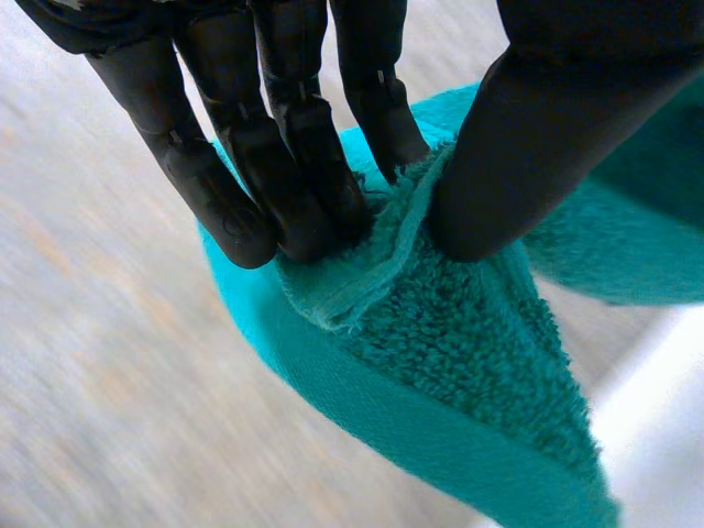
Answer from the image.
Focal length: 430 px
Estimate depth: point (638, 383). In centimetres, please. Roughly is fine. 49 cm or so.
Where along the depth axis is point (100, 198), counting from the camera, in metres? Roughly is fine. Approximately 0.53 m.
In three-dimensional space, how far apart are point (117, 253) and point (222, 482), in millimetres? Around 309 mm.
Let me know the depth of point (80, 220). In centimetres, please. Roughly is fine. It's 52 cm away.
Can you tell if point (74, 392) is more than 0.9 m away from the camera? No
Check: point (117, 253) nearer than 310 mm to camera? No
